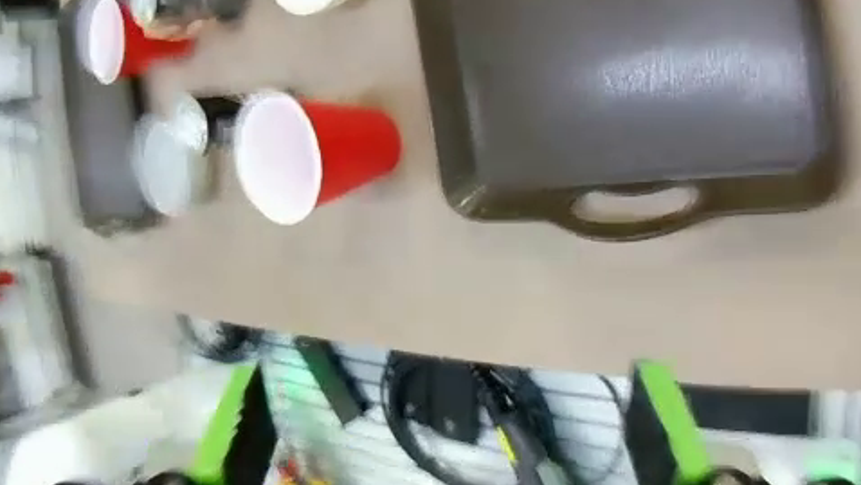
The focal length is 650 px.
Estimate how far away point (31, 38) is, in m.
3.048
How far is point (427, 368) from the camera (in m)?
0.750
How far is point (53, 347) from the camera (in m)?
3.712
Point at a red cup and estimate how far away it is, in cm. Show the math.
Pixel: (290, 159)
Edge pixels: (233, 150), (382, 176)
Apparent size = √((382 - 233)² + (176 - 150)²) = 151 px
Real size ≈ 12.4 cm
Depth = focal length × real size / apparent size = 650 × 12.4 / 151 = 53.4 cm
